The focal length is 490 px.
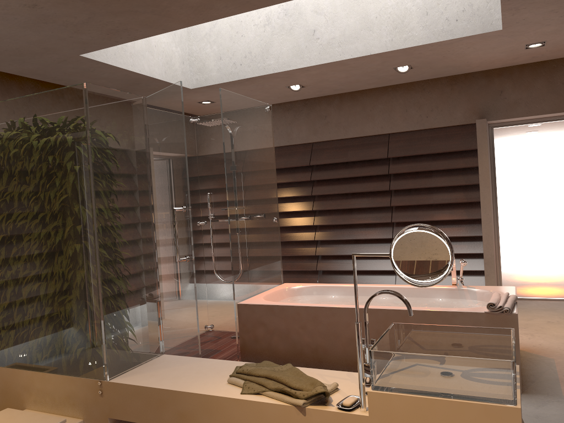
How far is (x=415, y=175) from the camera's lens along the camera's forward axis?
565 cm

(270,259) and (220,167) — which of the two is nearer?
(270,259)

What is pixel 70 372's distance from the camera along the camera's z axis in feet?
6.74

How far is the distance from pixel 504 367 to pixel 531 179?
4658mm

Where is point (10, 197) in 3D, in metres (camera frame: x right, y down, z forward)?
(-1.20, -0.06, 2.16)

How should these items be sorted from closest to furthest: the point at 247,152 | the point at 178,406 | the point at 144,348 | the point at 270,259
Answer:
the point at 178,406 < the point at 144,348 < the point at 247,152 < the point at 270,259

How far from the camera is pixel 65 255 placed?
2032 millimetres

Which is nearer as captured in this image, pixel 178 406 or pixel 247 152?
pixel 178 406

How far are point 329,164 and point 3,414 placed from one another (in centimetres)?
467

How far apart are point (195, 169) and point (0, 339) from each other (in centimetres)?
296

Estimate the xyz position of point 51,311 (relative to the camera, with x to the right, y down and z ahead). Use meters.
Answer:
(-0.98, 0.43, 2.08)

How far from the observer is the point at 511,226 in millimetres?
5508

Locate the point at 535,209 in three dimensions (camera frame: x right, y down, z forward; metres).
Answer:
(2.80, -0.02, 5.40)

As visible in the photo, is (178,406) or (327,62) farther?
(327,62)

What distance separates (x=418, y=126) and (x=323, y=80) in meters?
1.34

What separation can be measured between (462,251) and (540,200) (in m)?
1.01

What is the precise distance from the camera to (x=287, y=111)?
630 cm

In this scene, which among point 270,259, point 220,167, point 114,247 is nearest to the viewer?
point 114,247

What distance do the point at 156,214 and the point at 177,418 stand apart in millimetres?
2351

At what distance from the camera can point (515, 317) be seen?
3011mm

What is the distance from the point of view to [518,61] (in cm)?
481

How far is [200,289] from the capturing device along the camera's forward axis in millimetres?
4963

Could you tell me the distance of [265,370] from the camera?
184 cm
